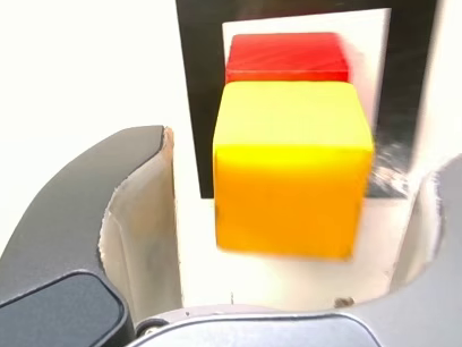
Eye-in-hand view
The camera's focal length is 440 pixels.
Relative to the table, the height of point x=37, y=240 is 12.7 cm.
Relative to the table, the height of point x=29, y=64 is 0.0 cm.
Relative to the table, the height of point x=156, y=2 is 0.0 cm.
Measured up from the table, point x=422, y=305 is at 13.6 cm.
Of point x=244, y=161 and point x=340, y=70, point x=340, y=70 is lower.
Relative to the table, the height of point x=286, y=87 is 4.6 cm.
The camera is 18.1 cm above the table.
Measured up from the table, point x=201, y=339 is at 14.5 cm.
